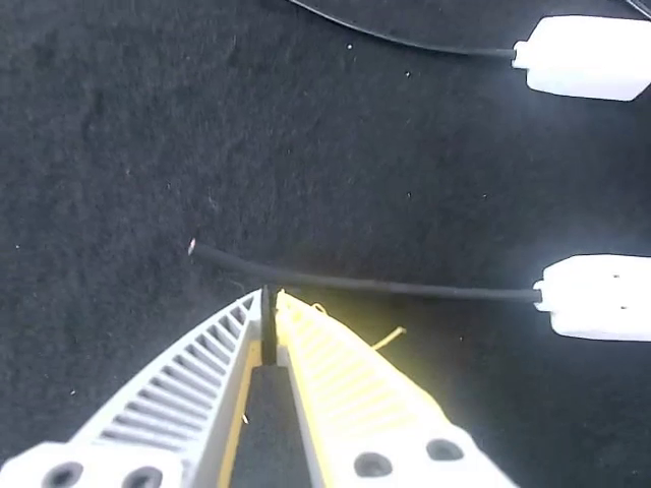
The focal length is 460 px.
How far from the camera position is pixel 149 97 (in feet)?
0.672

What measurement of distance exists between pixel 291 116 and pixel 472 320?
0.375ft

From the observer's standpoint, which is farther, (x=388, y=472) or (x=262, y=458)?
(x=262, y=458)

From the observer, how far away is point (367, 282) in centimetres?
18.3

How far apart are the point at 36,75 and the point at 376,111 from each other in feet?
0.500

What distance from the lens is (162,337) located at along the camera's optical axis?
0.577 ft

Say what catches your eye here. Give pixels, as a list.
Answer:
- black cord [407, 288]

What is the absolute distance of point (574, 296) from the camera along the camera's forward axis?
0.170 metres

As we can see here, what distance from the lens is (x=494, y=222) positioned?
19.3 centimetres

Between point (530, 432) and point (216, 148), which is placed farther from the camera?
point (216, 148)

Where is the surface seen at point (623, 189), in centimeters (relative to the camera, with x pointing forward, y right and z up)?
(19.9, 13.3, 2.0)

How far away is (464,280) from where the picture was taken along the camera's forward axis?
0.609 feet

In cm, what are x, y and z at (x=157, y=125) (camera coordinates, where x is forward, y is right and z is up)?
(20.1, -6.8, 4.8)

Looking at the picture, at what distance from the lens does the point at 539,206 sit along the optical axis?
196 millimetres

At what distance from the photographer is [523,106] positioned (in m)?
0.210

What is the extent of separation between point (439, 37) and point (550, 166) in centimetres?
7.9

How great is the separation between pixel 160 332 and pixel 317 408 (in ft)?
0.345

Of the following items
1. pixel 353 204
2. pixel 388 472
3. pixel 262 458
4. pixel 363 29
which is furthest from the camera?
pixel 363 29
